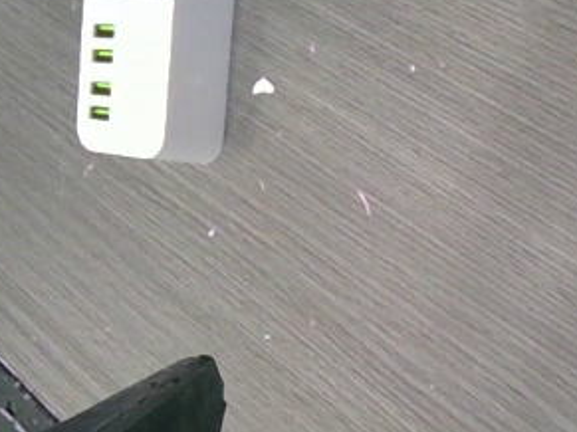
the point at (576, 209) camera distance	261 millimetres
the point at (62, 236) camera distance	425 millimetres
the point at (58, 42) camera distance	423 millimetres
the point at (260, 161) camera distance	347 millimetres
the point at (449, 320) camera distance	292 millimetres
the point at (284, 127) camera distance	338 millimetres
